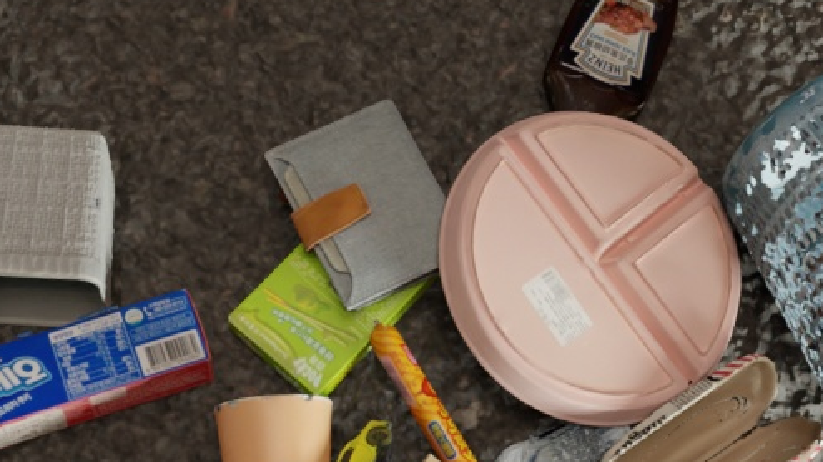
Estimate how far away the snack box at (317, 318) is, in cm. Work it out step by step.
Endpoints: (423, 278), (313, 395)
Physical span ≈ 11.3 cm
Span in pixels = √((423 - 313)² + (395 - 278)²) = 161 px
Focal length ≈ 1530 px
Depth = focal length · physical span / span in pixels = 1530 · 11.3 / 161 = 107.4 cm
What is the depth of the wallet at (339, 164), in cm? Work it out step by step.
Endpoints: (329, 123), (406, 286)
Physical span ≈ 12.5 cm
Span in pixels = √((406 - 329)² + (286 - 123)²) = 180 px
Depth = focal length · physical span / span in pixels = 1530 · 12.5 / 180 = 106.2 cm
